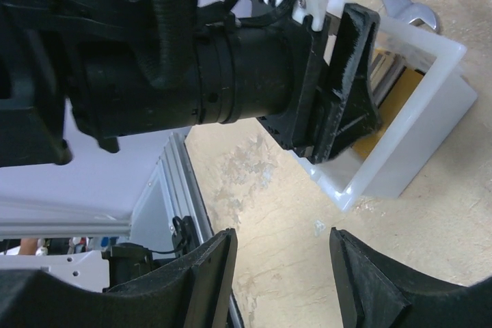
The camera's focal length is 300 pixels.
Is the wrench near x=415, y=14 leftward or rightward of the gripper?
To reach the wrench near x=415, y=14, the hand has to go right.

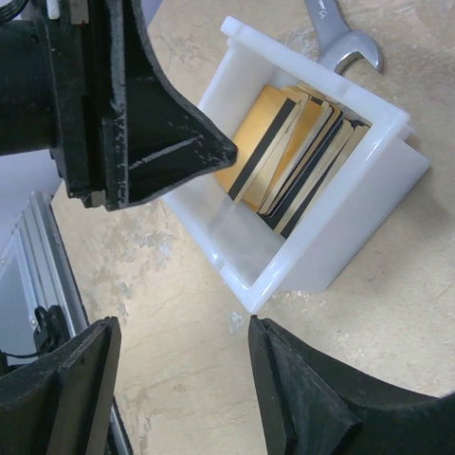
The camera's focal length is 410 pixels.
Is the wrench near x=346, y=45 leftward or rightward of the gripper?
To reach the wrench near x=346, y=45, the hand has to go right.

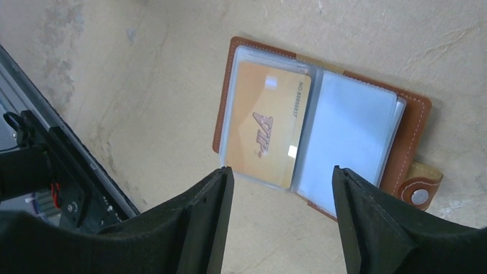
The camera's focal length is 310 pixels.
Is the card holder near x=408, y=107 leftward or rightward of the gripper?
To reach the card holder near x=408, y=107, the hand has to go right.

